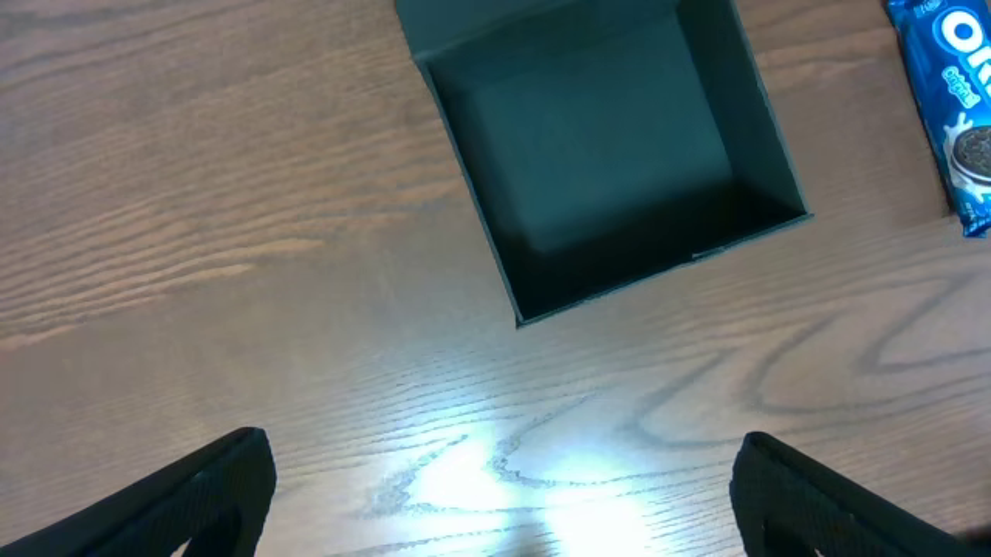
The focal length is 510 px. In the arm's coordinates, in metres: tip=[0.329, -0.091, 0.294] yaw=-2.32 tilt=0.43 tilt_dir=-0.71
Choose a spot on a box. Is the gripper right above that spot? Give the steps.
Box: pixel (600, 95)
Going straight down, the gripper lands at: (504, 311)
Gap right in the picture ≈ 0.073 m
Gap up in the picture ≈ 0.170 m
Picture right, in the arm's axes = (cos(yaw), sin(yaw)) = (cos(-2.32), sin(-2.32)) = (-0.681, -0.732)
Picture up, in the arm's axes = (-sin(yaw), cos(yaw)) = (0.732, -0.681)
Move = gap right × picture right + gap up × picture up = 0.073 × (-0.681, -0.732) + 0.170 × (0.732, -0.681) = (0.075, -0.169) m
New position = tip + move = (0.329, -0.091) + (0.075, -0.169) = (0.404, -0.260) m
Distance to move = √(0.075² + (-0.169)²) = 0.185 m
Lined up (within 0.02 m)? 0.185 ≥ 0.02, so no
